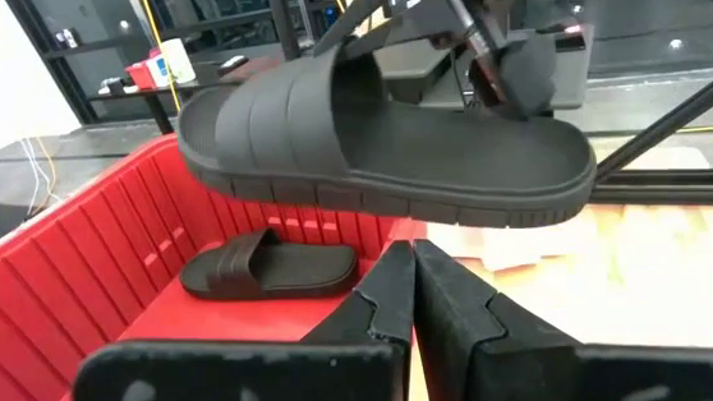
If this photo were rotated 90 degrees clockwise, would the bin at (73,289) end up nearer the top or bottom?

Top.

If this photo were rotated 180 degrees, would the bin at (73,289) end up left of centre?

No.

